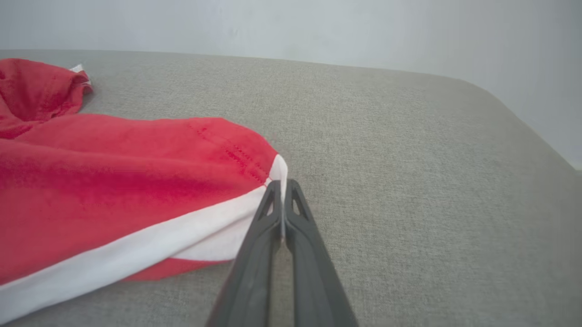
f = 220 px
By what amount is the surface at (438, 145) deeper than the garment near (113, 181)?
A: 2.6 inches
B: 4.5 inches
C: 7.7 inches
A: 2.6 inches
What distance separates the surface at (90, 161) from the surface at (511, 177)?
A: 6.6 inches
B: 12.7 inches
B: 12.7 inches
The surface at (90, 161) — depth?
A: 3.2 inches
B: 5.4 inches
B: 5.4 inches
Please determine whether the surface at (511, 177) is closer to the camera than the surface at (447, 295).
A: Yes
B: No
B: No
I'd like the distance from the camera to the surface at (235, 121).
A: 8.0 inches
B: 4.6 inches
A: 8.0 inches
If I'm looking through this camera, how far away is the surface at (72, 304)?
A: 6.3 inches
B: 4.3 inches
B: 4.3 inches
